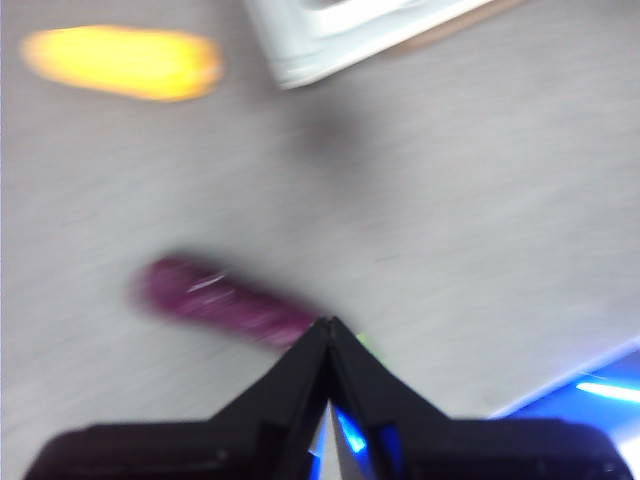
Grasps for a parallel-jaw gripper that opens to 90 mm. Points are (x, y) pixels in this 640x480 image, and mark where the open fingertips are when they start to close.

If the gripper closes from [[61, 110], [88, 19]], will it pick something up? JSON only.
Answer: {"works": false, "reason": "off_balance"}

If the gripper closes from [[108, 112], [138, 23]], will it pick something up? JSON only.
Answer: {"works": true}

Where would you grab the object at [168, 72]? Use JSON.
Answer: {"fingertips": [[133, 28], [155, 118]]}

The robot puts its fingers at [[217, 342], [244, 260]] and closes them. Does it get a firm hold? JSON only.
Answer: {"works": true}

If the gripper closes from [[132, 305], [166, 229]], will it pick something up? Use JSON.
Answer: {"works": false, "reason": "slips"}

